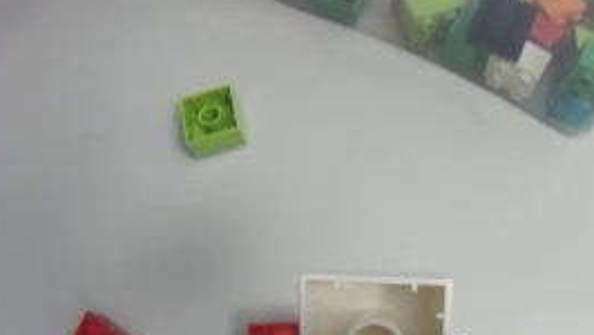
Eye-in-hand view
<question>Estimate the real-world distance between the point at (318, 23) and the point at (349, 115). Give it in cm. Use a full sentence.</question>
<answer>The actual distance between the point at (318, 23) and the point at (349, 115) is close to 7.6cm.</answer>
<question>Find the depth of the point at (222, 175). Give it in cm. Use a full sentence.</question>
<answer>The point at (222, 175) is at a depth of 29.1cm.</answer>
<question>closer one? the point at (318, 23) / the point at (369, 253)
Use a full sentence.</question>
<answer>Between the point at (318, 23) and the point at (369, 253), the one closer to the camera is the point at (369, 253).</answer>
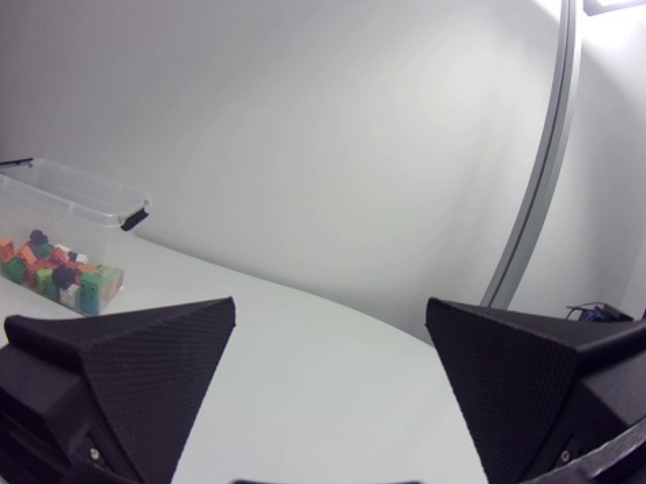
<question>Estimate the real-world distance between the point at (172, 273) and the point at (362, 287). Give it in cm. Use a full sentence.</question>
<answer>The actual distance between the point at (172, 273) and the point at (362, 287) is close to 49.5cm.</answer>
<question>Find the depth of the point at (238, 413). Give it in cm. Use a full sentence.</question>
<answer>The point at (238, 413) is at a depth of 33.7cm.</answer>
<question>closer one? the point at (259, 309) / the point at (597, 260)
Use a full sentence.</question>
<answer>Between the point at (259, 309) and the point at (597, 260), the one closer to the camera is the point at (259, 309).</answer>
